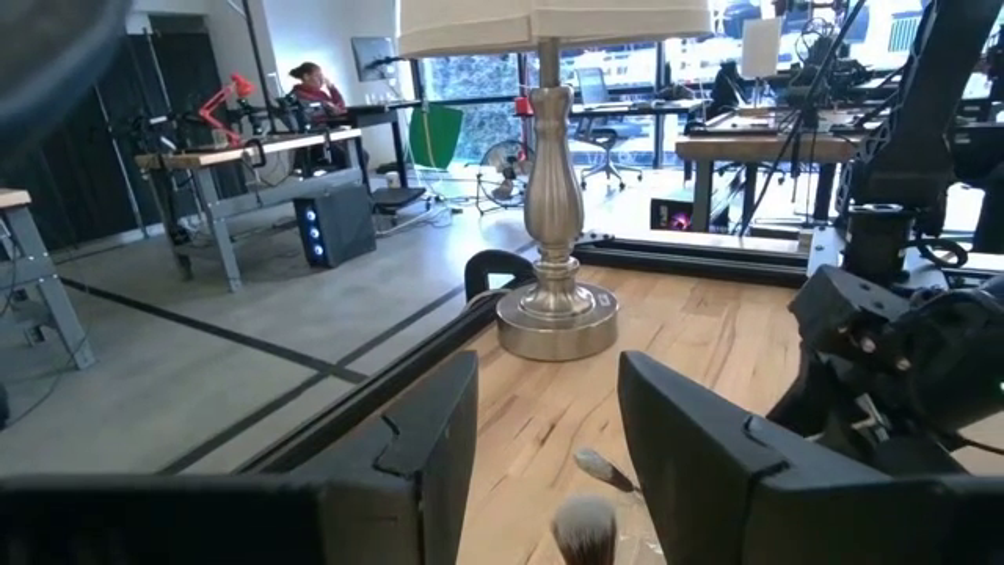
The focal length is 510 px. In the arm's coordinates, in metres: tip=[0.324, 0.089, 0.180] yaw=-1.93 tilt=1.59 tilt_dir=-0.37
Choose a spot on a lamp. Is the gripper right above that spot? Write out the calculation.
Lamp: pixel (556, 313)
Going straight down, the gripper lands: below the image
Offset right in the image ≈ 0.025 m
Offset up in the image ≈ 0.364 m
Image right, in the arm's axes = (cos(yaw), sin(yaw)) = (cos(-1.93), sin(-1.93)) = (-0.352, -0.936)
Image up, in the arm's axes = (-sin(yaw), cos(yaw)) = (0.936, -0.352)
Move = offset right × image right + offset up × image up = 0.025 × (-0.352, -0.936) + 0.364 × (0.936, -0.352) = (0.332, -0.152) m
Goal = tip + move = (0.324, 0.089) + (0.332, -0.152) = (0.656, -0.063) m
Distance to move = √(0.332² + (-0.152)²) = 0.365 m
Lined up (within 0.02 m)? 0.365 ≥ 0.02, so no
